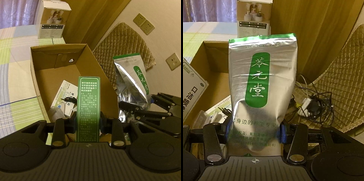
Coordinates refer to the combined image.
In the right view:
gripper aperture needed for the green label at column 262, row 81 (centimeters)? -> roughly 1.7 cm
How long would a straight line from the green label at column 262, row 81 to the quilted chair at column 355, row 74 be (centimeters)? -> About 60.3 cm.
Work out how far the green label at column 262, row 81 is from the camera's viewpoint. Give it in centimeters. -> Approximately 11.4 cm.
